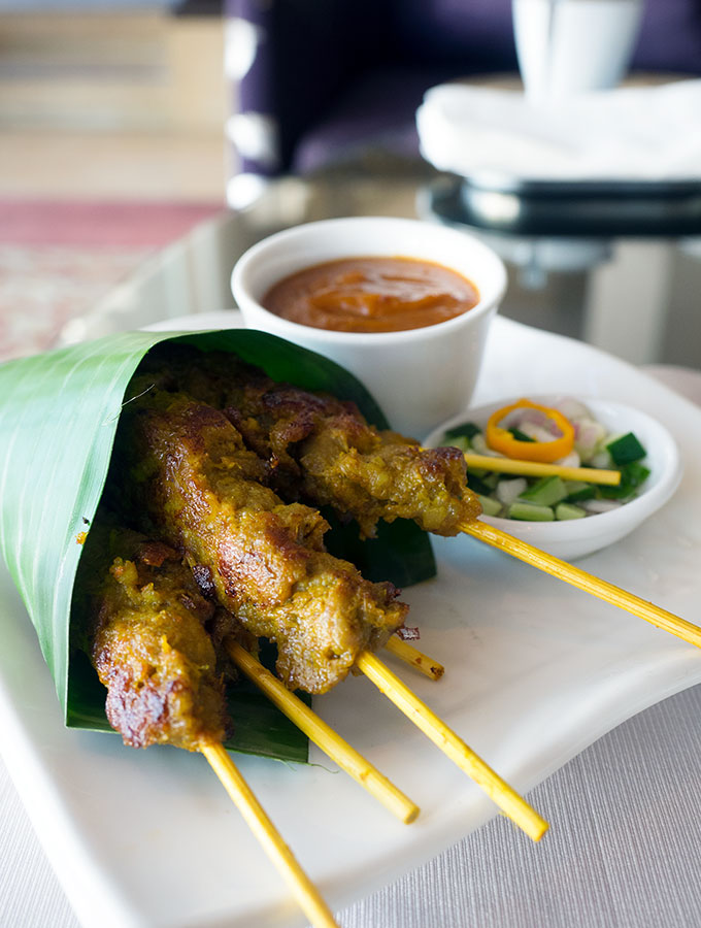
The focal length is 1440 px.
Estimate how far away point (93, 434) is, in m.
0.356
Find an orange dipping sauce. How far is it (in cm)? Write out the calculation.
Position in the image: (372, 294)
Opposite edges: (263, 298), (477, 292)
Size in pixels = √((477 − 263)² + (298 − 292)²) = 214 px
Actual size ≈ 6.8 cm
Distance from the camera = focal length × actual size / size in pixels = 1440 × 6.8 / 214 = 45.8 cm
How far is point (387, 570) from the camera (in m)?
0.395
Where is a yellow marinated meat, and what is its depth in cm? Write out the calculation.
Position in the image: (326, 448)
Opposite edges: (149, 358), (471, 519)
Size in pixels = √((471 − 149)² + (519 − 358)²) = 360 px
Actual size ≈ 9.5 cm
Distance from the camera = focal length × actual size / size in pixels = 1440 × 9.5 / 360 = 38.0 cm
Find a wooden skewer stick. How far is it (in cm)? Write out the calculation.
Position in the image: (453, 746)
Opposite edges: (360, 655), (541, 834)
Size in pixels = √((541 − 360)² + (834 − 655)²) = 255 px
Actual size ≈ 5.6 cm
Distance from the camera = focal length × actual size / size in pixels = 1440 × 5.6 / 255 = 31.6 cm
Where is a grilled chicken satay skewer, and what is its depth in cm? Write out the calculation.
Position in the image: (256, 544)
Opposite edges: (126, 408), (528, 832)
Size in pixels = √((528 − 126)² + (832 − 408)²) = 584 px
Actual size ≈ 14.2 cm
Distance from the camera = focal length × actual size / size in pixels = 1440 × 14.2 / 584 = 35.0 cm
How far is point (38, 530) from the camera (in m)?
0.362
